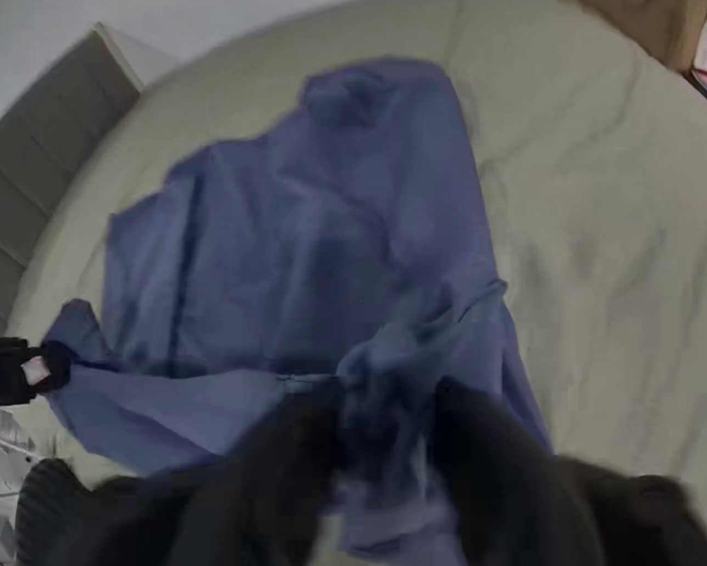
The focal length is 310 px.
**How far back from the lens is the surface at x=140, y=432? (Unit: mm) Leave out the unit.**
174

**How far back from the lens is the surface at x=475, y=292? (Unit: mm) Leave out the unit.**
171

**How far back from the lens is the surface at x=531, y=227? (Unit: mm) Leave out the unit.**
201

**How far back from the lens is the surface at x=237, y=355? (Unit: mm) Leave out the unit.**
209

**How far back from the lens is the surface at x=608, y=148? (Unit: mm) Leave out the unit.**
204

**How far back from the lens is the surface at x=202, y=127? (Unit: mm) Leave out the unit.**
398

